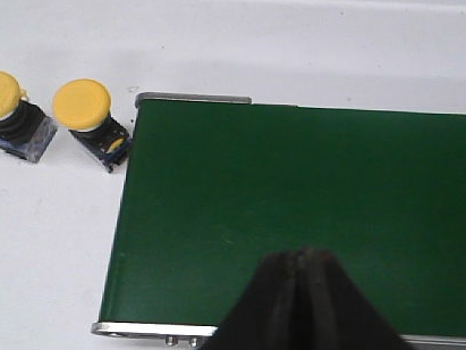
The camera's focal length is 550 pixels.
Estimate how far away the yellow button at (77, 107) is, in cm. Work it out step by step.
Actual size ≈ 3.6 cm
Opposite edges: (62, 123), (101, 84)
Apparent size = √((101 − 62)² + (123 − 84)²) = 55 px
Depth = focal length × actual size ÷ apparent size = 550 × 3.6 ÷ 55 = 36.0 cm
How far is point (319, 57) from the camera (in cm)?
47.8
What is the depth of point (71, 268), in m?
0.399
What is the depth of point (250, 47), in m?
0.480
